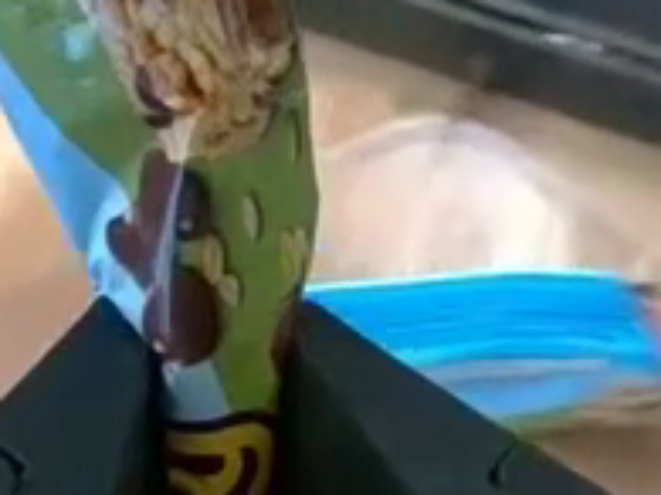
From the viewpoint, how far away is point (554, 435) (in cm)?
26.2

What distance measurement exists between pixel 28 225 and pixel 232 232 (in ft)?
0.66

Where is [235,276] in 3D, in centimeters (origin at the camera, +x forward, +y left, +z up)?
(8.9, 0.8, -0.2)

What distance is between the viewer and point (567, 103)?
0.36 m

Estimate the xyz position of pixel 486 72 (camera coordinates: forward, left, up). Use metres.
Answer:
(0.358, -0.047, 0.056)

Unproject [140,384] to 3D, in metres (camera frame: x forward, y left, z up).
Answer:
(0.086, 0.015, -0.011)

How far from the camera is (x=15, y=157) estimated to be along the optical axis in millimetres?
296

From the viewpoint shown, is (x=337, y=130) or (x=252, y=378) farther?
(x=337, y=130)

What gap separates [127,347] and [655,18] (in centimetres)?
31.8

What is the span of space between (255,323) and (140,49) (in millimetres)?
25

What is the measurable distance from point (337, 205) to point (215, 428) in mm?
221

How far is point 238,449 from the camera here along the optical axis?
0.09 metres

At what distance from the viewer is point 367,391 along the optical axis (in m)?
0.09

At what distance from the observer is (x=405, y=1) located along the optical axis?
0.35 m

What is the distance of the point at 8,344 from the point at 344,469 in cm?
18.6

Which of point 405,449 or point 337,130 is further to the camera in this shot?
point 337,130

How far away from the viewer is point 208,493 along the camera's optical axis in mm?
90

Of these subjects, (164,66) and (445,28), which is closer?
(164,66)

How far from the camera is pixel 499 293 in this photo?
0.25m

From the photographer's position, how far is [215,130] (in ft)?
0.29

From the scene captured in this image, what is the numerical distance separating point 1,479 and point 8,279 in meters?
0.21
